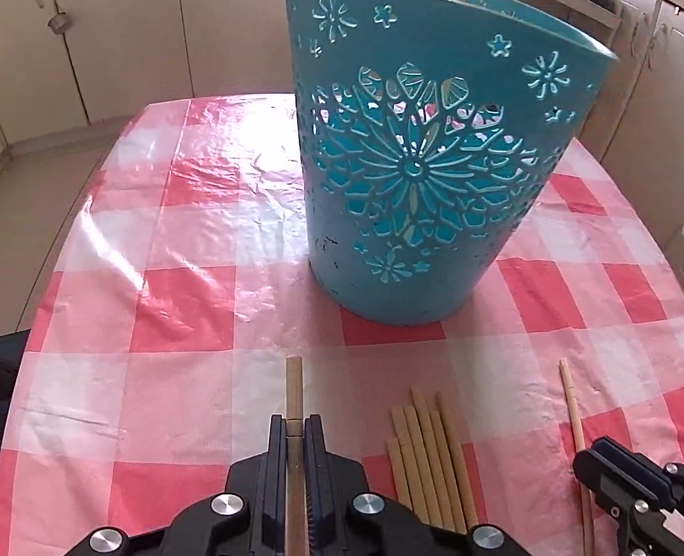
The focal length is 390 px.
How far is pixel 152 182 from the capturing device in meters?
0.259

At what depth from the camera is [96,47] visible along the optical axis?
821 mm

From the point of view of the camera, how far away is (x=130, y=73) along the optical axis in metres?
0.924

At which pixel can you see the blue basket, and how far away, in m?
(425,183), 0.130 m

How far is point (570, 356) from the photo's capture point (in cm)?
20.4

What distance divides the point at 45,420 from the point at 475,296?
24.6 centimetres

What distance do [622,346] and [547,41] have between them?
0.217 m

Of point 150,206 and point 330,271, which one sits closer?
point 330,271

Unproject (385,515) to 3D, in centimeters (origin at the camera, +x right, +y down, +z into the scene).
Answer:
(1.0, 4.6, 6.7)

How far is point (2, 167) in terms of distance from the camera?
37.85 inches

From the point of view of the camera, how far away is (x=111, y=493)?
0.126 meters

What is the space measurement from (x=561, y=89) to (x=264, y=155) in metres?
0.237

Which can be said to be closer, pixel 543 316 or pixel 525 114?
pixel 525 114

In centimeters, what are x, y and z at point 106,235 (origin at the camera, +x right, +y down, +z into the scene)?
(-15.1, -3.2, 22.0)

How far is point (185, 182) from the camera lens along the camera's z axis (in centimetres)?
26.1

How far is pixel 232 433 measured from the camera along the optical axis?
0.156m

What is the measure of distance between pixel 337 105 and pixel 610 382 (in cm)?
21.8

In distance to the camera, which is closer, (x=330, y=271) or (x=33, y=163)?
(x=330, y=271)
